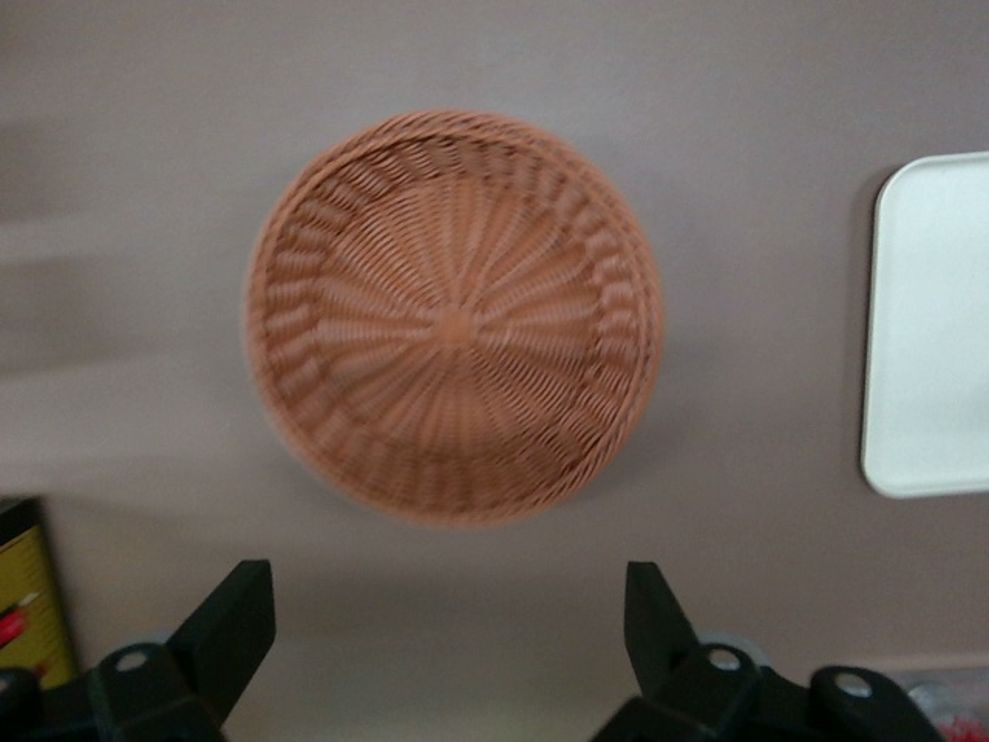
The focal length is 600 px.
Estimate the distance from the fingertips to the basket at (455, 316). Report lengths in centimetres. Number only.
31.2
